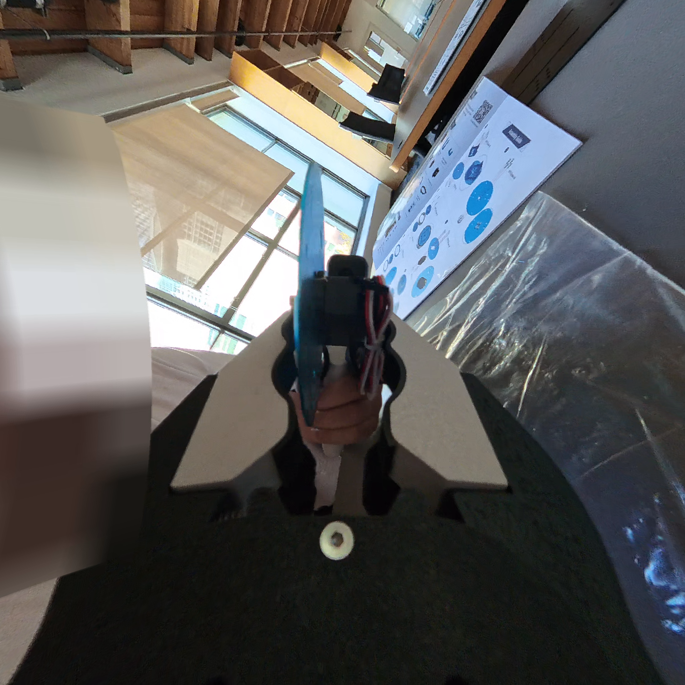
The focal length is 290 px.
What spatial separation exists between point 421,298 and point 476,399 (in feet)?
0.811

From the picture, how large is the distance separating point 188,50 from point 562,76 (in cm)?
500.8

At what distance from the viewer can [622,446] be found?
0.106m

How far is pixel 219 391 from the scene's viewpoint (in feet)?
0.281

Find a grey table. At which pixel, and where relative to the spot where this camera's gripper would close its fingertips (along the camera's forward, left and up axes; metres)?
(630, 111), offset (0.018, -0.172, 0.122)

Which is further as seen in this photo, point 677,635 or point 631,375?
point 631,375

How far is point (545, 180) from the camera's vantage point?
21.4 cm

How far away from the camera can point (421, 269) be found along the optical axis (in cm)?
35.2

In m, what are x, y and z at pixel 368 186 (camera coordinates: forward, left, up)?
(4.601, -0.420, 2.505)

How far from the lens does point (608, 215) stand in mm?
154

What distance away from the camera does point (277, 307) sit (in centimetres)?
254.4

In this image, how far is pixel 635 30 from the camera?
0.648 ft

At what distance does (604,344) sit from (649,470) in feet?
0.175

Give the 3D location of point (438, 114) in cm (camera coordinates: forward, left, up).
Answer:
(87.1, -29.1, 69.1)

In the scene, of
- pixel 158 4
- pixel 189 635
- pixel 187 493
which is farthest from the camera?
pixel 158 4

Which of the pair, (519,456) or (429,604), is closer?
(429,604)

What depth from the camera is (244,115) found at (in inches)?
155.38

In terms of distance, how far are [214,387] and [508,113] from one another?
1.348ft
